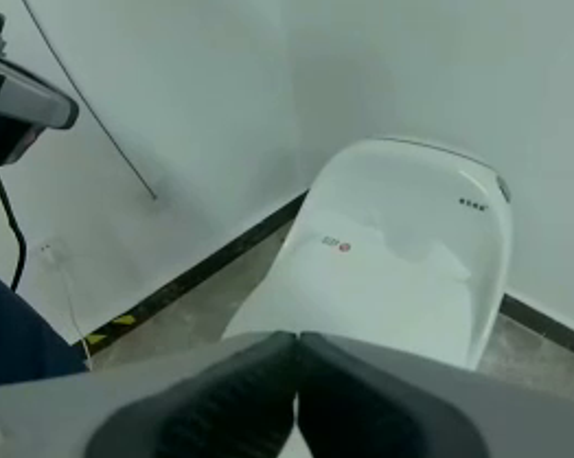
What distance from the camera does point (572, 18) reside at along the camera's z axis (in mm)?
407

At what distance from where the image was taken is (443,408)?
0.073 meters

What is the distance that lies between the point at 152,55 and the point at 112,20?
5.53 inches

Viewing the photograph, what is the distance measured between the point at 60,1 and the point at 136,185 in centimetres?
53.7

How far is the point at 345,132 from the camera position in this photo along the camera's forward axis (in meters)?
1.065

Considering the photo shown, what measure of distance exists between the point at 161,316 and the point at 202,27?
983 mm

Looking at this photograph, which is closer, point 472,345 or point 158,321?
point 472,345

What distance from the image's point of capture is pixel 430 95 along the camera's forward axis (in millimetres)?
743

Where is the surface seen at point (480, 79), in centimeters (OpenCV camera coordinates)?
(43.5, -31.9, 62.1)

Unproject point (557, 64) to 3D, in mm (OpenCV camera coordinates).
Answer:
(527, -297, 478)

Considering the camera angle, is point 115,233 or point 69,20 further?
point 115,233

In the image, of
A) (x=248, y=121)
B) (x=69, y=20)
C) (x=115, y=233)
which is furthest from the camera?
(x=248, y=121)

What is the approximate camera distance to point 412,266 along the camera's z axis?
59.8cm

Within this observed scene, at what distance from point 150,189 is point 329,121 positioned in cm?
63.3

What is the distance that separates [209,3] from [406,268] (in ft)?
2.854

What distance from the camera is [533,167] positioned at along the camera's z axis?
0.640 meters

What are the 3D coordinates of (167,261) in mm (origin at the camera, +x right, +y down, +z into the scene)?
(-413, 121, 1132)

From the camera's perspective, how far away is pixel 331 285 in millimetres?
600

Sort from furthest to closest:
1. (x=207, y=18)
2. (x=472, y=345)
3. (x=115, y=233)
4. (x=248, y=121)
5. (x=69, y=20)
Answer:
(x=248, y=121) → (x=115, y=233) → (x=207, y=18) → (x=69, y=20) → (x=472, y=345)

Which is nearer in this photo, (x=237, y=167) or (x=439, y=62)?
(x=439, y=62)

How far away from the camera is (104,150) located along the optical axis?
81.8 cm

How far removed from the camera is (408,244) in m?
0.637

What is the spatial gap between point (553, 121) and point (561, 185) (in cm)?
15.2
